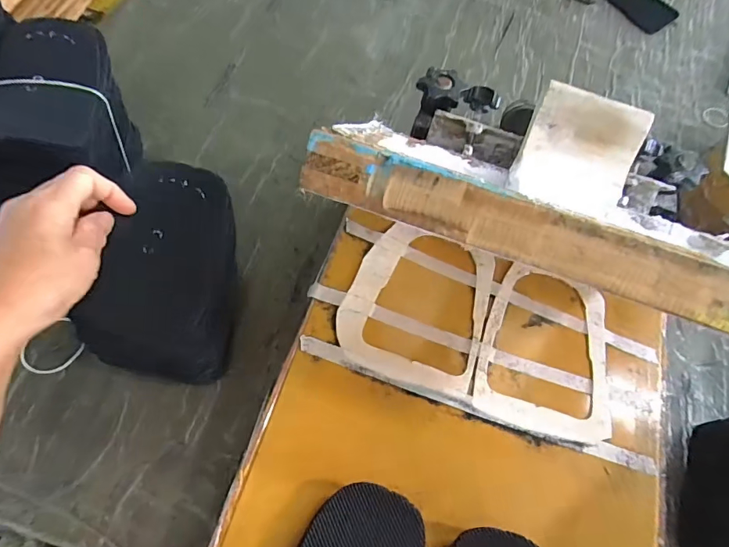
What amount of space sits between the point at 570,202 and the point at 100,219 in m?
0.39

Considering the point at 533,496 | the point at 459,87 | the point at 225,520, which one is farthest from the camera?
the point at 459,87

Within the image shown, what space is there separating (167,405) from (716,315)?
1.367ft

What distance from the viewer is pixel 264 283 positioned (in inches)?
19.35

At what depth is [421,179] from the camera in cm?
21.6

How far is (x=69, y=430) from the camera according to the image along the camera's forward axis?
38.6 cm

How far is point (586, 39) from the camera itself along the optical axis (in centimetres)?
76.1

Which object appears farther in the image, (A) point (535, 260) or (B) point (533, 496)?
(B) point (533, 496)

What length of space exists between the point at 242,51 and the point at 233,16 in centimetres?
7.0

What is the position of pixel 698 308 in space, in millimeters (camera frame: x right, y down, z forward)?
(164, 18, 215)

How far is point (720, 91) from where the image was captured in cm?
74.6

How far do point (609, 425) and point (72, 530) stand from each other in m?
0.48

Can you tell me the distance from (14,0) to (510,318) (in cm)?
72.3

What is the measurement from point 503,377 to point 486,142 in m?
0.24

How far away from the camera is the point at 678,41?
0.78 meters

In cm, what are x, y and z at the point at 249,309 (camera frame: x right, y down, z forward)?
(-12.3, 4.1, 47.2)

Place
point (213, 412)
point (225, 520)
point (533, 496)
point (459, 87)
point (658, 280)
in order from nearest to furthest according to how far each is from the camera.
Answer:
point (658, 280), point (225, 520), point (533, 496), point (213, 412), point (459, 87)

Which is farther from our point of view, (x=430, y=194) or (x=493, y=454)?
(x=493, y=454)

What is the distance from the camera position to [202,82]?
0.62 metres

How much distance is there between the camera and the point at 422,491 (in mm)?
362

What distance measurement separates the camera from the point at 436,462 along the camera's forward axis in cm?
37.5

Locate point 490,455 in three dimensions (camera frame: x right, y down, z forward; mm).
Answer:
(113, 163, 382)

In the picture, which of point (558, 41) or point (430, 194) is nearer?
point (430, 194)
